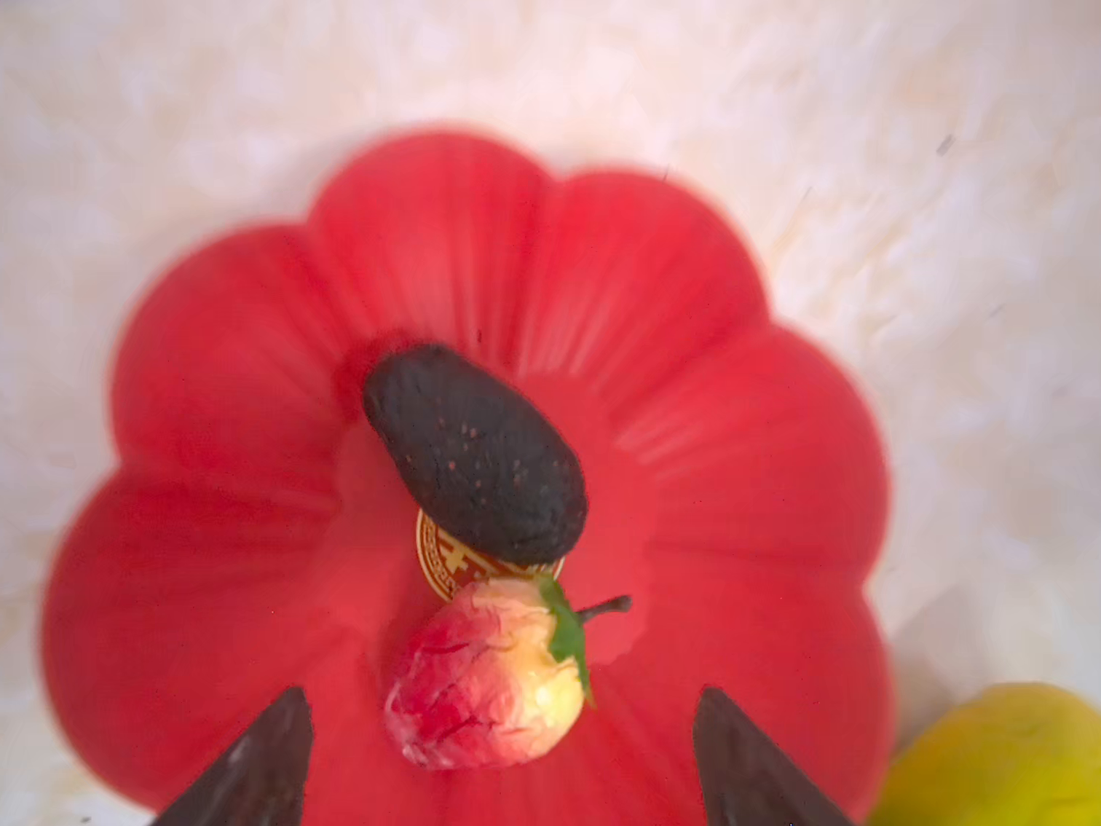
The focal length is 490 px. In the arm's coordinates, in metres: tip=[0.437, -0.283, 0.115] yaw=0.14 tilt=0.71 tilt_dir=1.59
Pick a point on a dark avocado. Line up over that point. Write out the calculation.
Dark avocado: pixel (489, 468)
Where the gripper would land: (477, 668)
Offset right in the picture ≈ 0.003 m
Offset up in the picture ≈ 0.054 m
Picture right, in the arm's axes = (cos(yaw), sin(yaw)) = (cos(0.14), sin(0.14)) = (0.990, 0.140)
Picture up, in the arm's axes = (-sin(yaw), cos(yaw)) = (-0.140, 0.990)
Move = offset right × picture right + offset up × picture up = 0.003 × (0.990, 0.140) + 0.054 × (-0.140, 0.990) = (-0.005, 0.054) m
Target = tip + move = (0.437, -0.283) + (-0.005, 0.054) = (0.432, -0.229) m
Length of the move = √((-0.005)² + 0.054²) = 0.054 m
Lined up to begin with (within 0.02 m)? 0.054 ≥ 0.02, so no
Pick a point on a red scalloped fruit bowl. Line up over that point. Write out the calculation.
Red scalloped fruit bowl: pixel (237, 580)
Where the gripper would land: (477, 668)
Offset right in the picture ≈ -0.079 m
Offset up in the picture ≈ 0.023 m
Picture right, in the arm's axes = (cos(yaw), sin(yaw)) = (cos(0.14), sin(0.14)) = (0.990, 0.140)
Picture up, in the arm's axes = (-sin(yaw), cos(yaw)) = (-0.140, 0.990)
Move = offset right × picture right + offset up × picture up = -0.079 × (0.990, 0.140) + 0.023 × (-0.140, 0.990) = (-0.081, 0.012) m
Target = tip + move = (0.437, -0.283) + (-0.081, 0.012) = (0.356, -0.271) m
Length of the move = √((-0.081)² + 0.012²) = 0.082 m
Lined up to begin with (within 0.02 m)? 0.082 ≥ 0.02, so no
